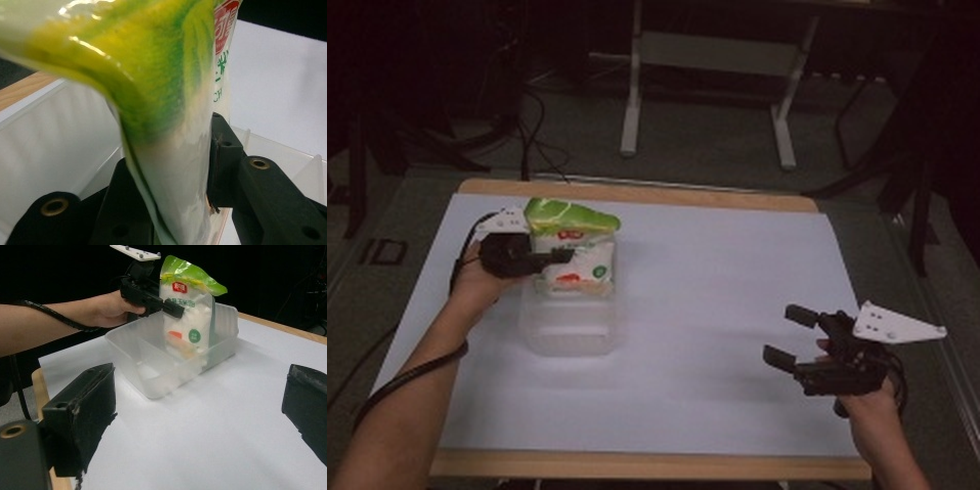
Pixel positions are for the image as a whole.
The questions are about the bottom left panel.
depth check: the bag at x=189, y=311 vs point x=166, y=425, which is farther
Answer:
bag at x=189, y=311
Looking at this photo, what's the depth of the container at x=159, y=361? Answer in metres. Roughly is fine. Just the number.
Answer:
0.43
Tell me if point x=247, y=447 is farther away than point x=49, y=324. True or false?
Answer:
False.
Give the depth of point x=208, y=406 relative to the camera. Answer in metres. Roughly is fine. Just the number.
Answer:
0.35
